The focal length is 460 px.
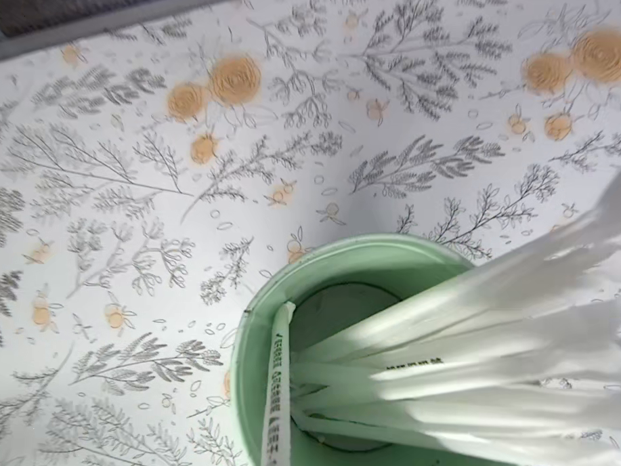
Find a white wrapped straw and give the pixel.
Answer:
(280, 413)

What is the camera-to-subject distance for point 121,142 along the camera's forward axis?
0.345 metres

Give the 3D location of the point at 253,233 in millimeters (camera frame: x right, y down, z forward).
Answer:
(-42, 1, 329)

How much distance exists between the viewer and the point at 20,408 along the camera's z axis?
304 mm

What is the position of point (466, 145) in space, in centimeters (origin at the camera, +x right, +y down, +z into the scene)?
(10.8, -5.6, 34.0)

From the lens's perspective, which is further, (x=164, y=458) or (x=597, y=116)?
(x=597, y=116)

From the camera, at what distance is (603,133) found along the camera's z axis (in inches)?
13.35

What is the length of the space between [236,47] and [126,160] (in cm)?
11.7

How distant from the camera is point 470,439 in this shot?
150mm

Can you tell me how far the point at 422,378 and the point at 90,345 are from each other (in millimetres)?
251

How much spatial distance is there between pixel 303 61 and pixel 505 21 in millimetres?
148

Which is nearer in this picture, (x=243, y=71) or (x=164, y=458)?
(x=164, y=458)

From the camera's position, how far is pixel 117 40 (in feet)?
1.190

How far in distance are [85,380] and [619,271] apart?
37.2cm

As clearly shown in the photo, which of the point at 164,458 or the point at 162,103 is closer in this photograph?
the point at 164,458

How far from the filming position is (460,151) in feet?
1.111

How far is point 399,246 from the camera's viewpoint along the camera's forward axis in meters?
0.169

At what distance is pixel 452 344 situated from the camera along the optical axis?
0.159 metres
